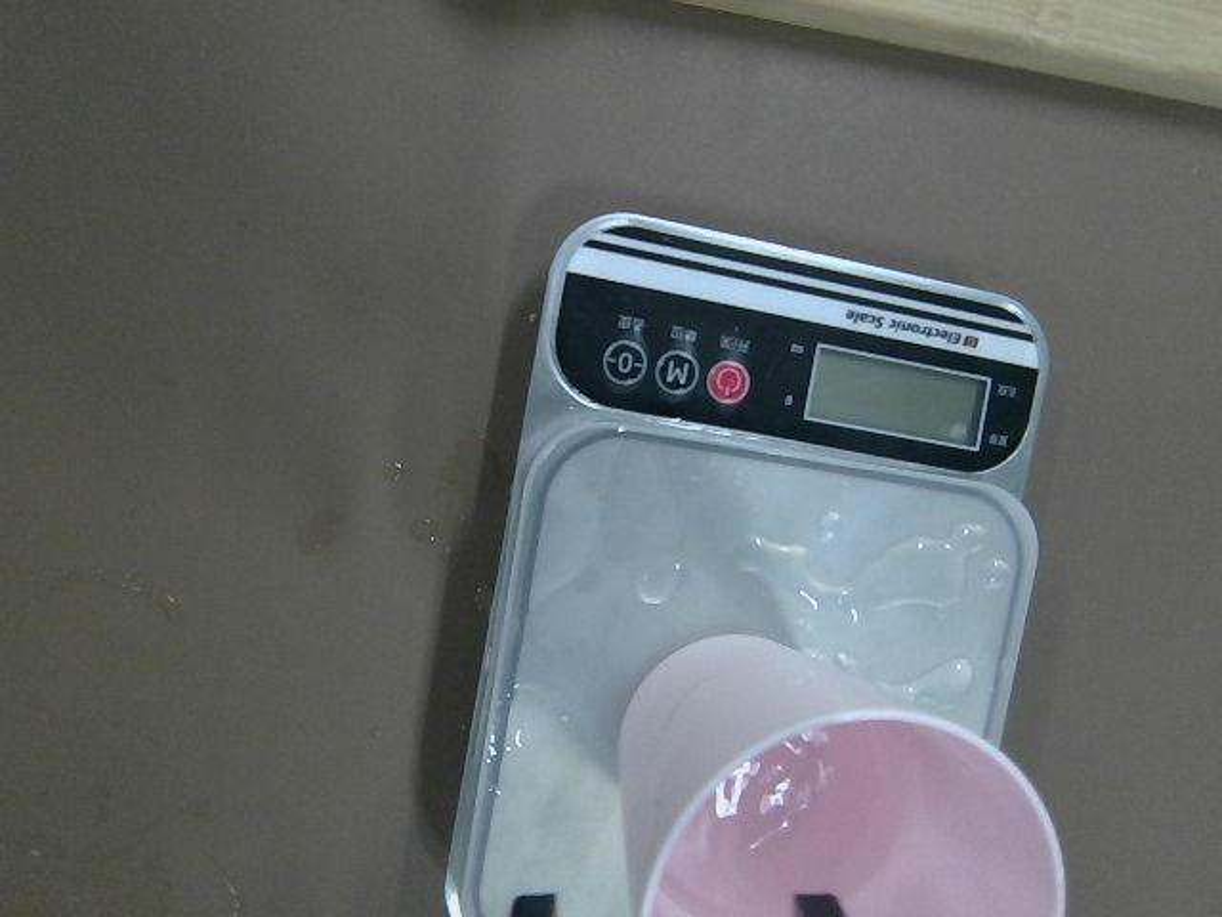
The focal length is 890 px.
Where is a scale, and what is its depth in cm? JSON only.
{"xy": [778, 440], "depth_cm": 24.1}
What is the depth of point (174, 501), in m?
0.24
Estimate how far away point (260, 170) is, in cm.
23.7
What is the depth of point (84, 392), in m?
0.23
